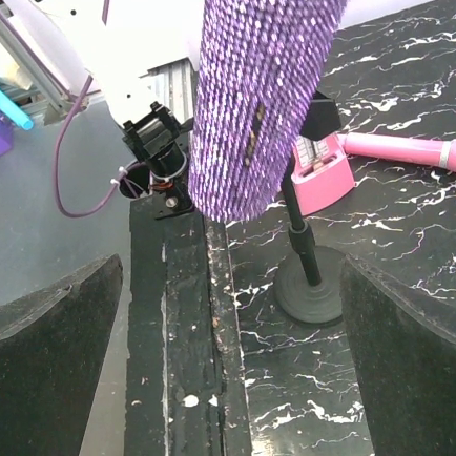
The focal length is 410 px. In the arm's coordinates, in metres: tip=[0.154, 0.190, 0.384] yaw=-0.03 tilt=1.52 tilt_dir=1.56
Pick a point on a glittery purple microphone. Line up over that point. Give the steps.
Glittery purple microphone: at (272, 3)
Going straight down, the gripper lands at: (322, 430)
Offset right in the image: about 0.032 m (measured parallel to the ground, though from here the point appears left of the landing spot)
Offset up in the image: about 0.024 m
Image right, in the arm's axes = (cos(yaw), sin(yaw)) = (cos(-0.03), sin(-0.03)) = (1.000, -0.030)
Image up, in the arm's axes = (-sin(yaw), cos(yaw)) = (0.030, 1.000)
Move = offset right * image right + offset up * image up = 0.032 * (1.000, -0.030) + 0.024 * (0.030, 1.000) = (0.033, 0.023) m
New position = tip + move = (0.154, 0.190) + (0.033, 0.023) = (0.187, 0.213) m
Distance to move = sqrt(0.033^2 + 0.023^2) = 0.040 m
Lined up to begin with (within 0.02 m)? 0.040 >= 0.02, so no
